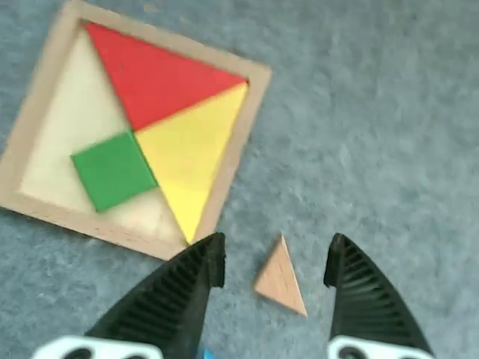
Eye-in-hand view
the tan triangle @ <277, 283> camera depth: 7.3 in.
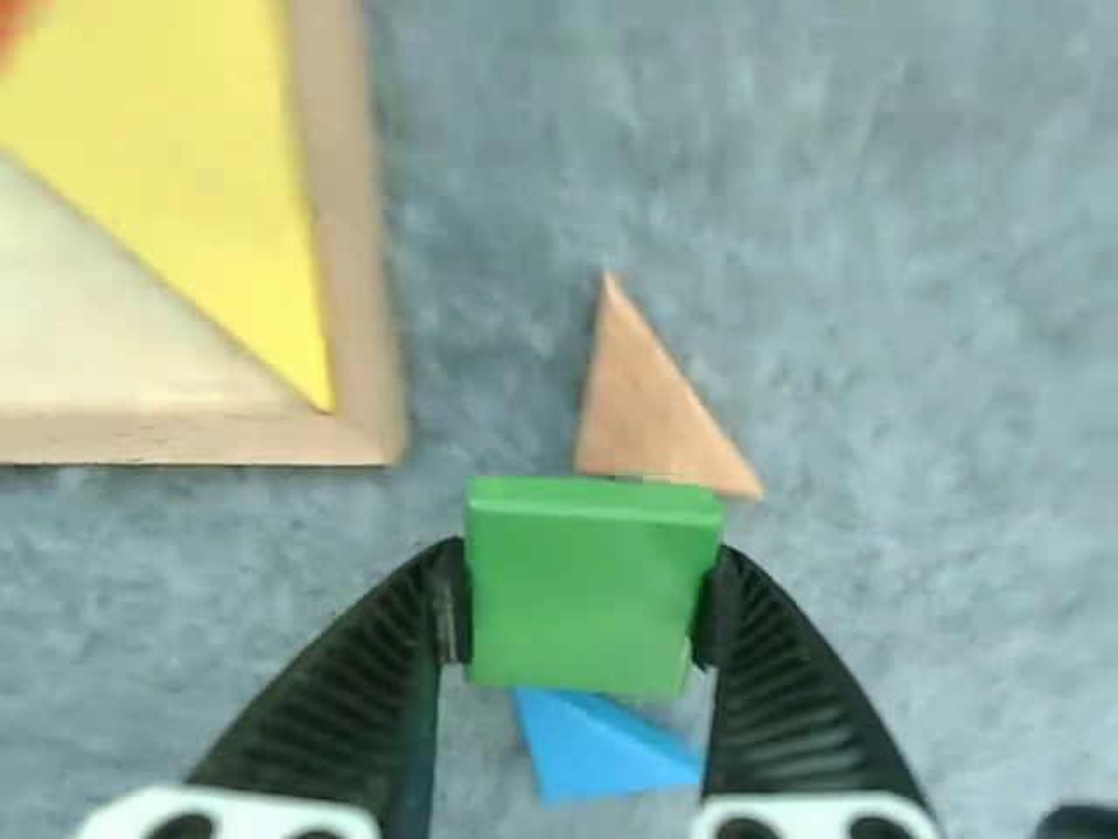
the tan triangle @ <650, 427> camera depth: 5.3 in.
